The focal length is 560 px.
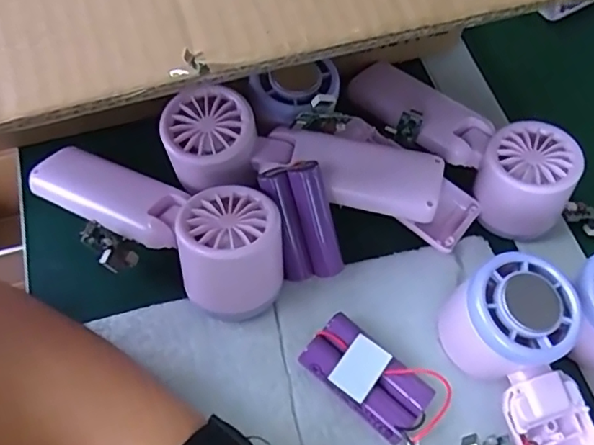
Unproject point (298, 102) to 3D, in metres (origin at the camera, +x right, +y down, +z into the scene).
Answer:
(0.001, -0.073, 0.341)

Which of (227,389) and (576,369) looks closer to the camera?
(227,389)

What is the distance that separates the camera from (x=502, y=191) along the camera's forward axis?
33.7cm

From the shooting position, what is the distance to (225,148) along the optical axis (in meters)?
0.32

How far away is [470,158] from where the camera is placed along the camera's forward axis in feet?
1.19

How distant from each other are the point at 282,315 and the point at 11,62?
0.616 feet

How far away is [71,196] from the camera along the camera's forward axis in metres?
0.34

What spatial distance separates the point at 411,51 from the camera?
0.42 metres

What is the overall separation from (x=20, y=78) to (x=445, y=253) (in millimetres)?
249

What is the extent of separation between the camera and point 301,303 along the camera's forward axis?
32.4 centimetres

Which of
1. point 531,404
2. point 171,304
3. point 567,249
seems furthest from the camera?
point 567,249

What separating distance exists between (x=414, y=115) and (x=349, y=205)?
8.0 cm

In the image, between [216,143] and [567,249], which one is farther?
[567,249]

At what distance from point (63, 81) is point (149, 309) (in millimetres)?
154

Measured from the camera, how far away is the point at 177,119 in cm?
32.8

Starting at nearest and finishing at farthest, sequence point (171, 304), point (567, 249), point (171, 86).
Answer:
point (171, 86) → point (171, 304) → point (567, 249)

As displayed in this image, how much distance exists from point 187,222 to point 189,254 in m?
0.02

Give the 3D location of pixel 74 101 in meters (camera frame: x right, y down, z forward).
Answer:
(-0.080, -0.043, 0.201)

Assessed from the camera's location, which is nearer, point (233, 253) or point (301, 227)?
point (233, 253)

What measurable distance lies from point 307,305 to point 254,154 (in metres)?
0.10

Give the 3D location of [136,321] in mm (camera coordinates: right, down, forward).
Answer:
(-90, 55, 315)

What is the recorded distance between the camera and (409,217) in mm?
327

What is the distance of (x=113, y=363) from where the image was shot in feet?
0.86
